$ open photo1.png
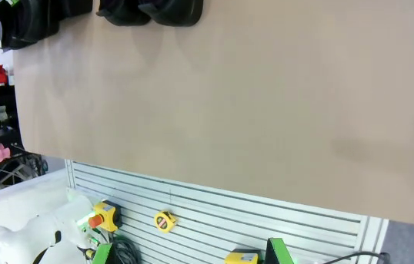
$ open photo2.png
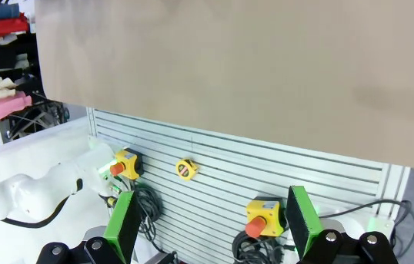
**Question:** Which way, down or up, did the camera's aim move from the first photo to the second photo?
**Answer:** down

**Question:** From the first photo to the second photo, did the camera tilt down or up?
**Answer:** down

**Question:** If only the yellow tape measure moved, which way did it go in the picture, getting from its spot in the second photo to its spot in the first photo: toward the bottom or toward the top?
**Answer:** toward the bottom

